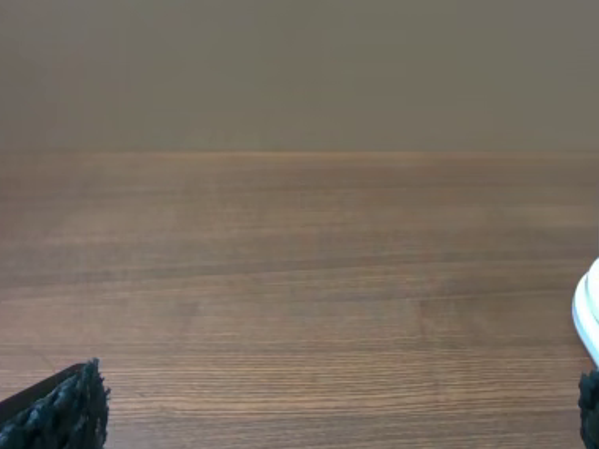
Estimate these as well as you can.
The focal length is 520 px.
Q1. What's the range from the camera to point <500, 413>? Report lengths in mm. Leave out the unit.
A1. 289

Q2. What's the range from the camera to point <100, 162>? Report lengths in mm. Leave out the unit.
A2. 591

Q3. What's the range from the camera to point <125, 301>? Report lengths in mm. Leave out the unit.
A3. 387

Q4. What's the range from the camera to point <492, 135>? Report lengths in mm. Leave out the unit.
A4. 599

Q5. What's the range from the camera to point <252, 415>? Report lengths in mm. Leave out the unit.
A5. 297

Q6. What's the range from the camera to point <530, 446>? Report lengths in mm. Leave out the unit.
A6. 269

